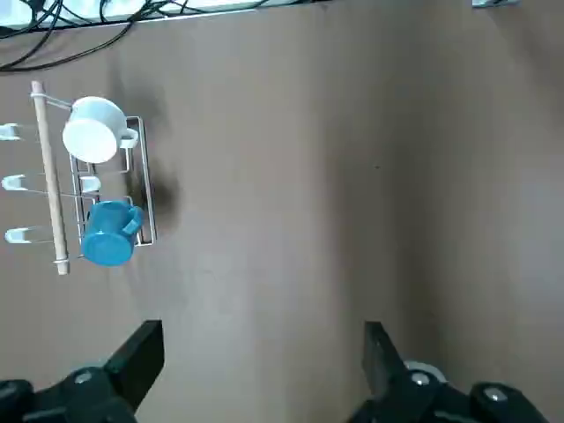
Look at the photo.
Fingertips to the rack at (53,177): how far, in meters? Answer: About 0.427 meters
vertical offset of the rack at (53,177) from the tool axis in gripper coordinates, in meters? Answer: Up: 0.064 meters
